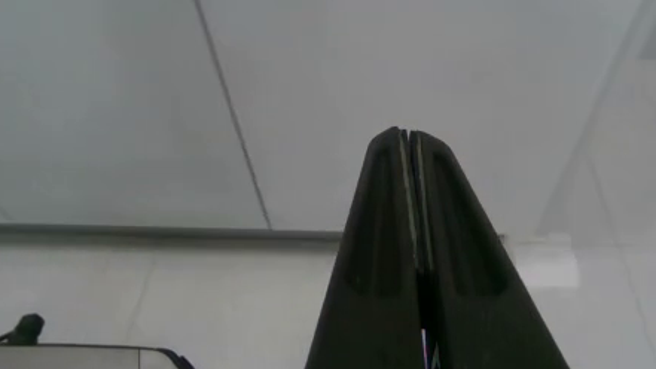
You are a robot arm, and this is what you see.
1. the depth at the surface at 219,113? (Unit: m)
It's 0.532 metres away.
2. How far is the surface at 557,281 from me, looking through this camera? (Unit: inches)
29.2 inches.
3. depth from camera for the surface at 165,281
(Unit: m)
Estimated at 0.791 metres.
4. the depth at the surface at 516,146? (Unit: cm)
52.7 centimetres.
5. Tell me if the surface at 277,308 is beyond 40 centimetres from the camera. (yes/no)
Yes
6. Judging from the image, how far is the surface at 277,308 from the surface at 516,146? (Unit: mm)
Straight line: 427 millimetres.
